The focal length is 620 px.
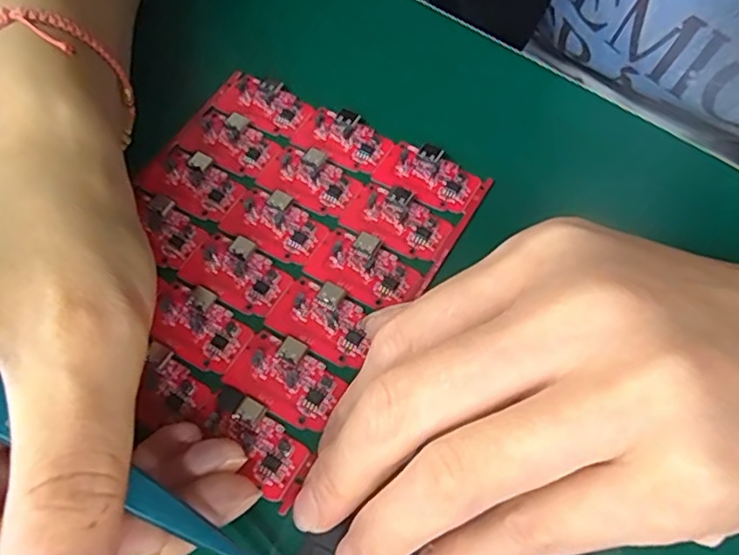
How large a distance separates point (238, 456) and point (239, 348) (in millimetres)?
41

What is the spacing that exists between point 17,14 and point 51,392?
0.126m

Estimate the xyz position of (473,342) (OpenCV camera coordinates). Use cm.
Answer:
(2.2, 1.4, 13.1)

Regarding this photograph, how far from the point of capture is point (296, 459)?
17.7 cm

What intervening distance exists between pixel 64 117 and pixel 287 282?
8.1 cm

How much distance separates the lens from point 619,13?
0.843ft

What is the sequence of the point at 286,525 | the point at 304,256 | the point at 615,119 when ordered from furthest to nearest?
the point at 615,119 > the point at 304,256 > the point at 286,525

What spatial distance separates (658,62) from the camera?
0.262 metres

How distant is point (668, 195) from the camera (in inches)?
11.54

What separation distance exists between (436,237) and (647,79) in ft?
0.464

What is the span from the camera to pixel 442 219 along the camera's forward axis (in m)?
0.214

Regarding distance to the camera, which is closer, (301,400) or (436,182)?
(301,400)

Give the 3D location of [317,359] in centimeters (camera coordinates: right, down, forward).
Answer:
(-1.6, 2.5, 19.2)

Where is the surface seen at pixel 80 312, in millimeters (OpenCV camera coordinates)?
(-59, 7, 127)

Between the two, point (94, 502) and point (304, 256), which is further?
point (304, 256)

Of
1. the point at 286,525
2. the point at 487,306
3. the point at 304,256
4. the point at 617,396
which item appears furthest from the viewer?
the point at 304,256

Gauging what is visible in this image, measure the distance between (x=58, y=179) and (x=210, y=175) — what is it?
0.267 ft

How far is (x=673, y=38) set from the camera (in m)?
0.253

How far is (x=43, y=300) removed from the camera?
0.128m

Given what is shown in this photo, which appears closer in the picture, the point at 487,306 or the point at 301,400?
the point at 487,306

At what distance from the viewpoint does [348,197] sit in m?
0.222

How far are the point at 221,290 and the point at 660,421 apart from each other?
0.141 m

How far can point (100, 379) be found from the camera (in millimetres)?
124
